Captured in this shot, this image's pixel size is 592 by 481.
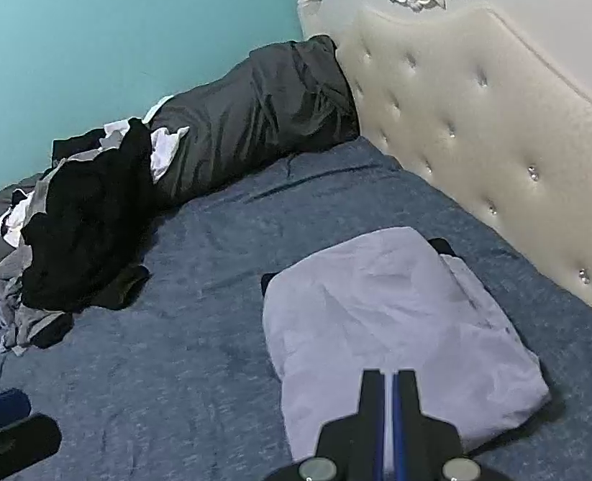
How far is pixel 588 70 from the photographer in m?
0.328

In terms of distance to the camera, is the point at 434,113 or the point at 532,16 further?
the point at 434,113

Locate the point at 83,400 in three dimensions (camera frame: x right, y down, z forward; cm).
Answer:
(-34.1, 23.6, 60.4)

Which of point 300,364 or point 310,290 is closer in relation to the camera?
point 300,364

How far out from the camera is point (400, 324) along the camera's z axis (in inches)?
17.64

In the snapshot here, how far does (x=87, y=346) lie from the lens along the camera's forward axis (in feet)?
2.336

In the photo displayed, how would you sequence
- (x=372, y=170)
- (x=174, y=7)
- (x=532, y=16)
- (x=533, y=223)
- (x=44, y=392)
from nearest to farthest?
(x=532, y=16)
(x=533, y=223)
(x=44, y=392)
(x=372, y=170)
(x=174, y=7)

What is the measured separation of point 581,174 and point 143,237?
2.899ft

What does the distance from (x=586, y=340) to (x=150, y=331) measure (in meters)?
0.631

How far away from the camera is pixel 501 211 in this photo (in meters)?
0.556

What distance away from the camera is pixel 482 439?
0.326 meters

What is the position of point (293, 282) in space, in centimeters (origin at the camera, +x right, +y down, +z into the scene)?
(-0.4, 5.5, 58.5)

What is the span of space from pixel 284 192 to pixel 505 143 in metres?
0.535

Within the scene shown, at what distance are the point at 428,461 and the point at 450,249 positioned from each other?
1.610 ft

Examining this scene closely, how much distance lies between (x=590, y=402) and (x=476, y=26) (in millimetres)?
442

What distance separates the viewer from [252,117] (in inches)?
39.20

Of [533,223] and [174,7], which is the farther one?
[174,7]

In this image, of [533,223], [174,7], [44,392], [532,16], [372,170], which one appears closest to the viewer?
[532,16]

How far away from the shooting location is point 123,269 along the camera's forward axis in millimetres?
862

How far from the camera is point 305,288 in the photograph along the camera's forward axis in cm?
56.2

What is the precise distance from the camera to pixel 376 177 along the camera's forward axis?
845mm

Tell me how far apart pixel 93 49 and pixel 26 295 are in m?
0.703

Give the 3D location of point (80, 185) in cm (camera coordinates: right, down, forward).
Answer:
(-48.9, -12.6, 91.1)
